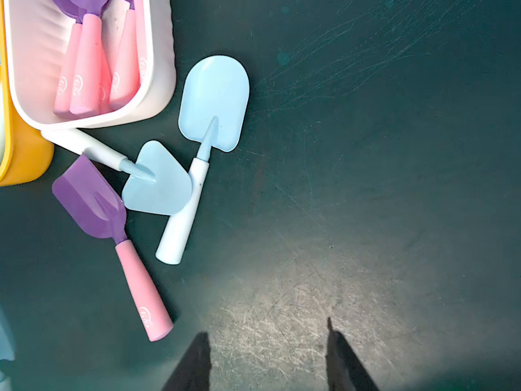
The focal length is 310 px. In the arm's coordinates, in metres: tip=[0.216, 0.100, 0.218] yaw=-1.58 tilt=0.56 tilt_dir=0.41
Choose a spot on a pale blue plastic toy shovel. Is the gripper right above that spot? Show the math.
Pale blue plastic toy shovel: pixel (217, 83)
Going straight down, the gripper lands at: (316, 248)
Offset right in the image: about -0.098 m
Offset up in the image: about 0.153 m
Image right, in the arm's axes = (cos(yaw), sin(yaw)) = (cos(-1.58), sin(-1.58)) = (-0.009, -1.000)
Image up, in the arm's axes = (-sin(yaw), cos(yaw)) = (1.000, -0.009)
Move = offset right * image right + offset up * image up = -0.098 * (-0.009, -1.000) + 0.153 * (1.000, -0.009) = (0.154, 0.097) m
Target = tip + move = (0.216, 0.100) + (0.154, 0.097) = (0.370, 0.197) m
Distance to move = sqrt(0.154^2 + 0.097^2) = 0.182 m
Lined up (within 0.02 m)? 0.182 >= 0.02, so no
